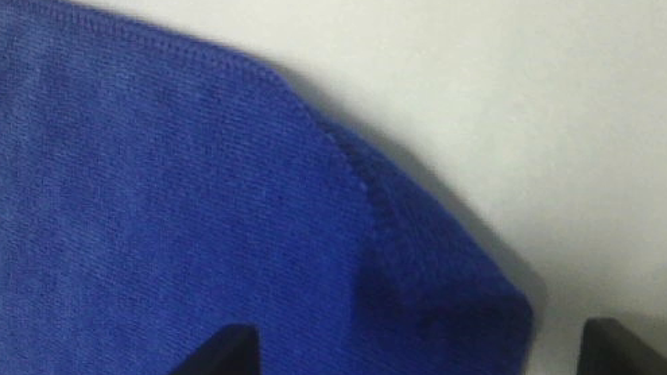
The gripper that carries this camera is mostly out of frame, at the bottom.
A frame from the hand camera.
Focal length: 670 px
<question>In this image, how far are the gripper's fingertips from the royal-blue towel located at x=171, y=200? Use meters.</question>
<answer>0.083 meters.</answer>
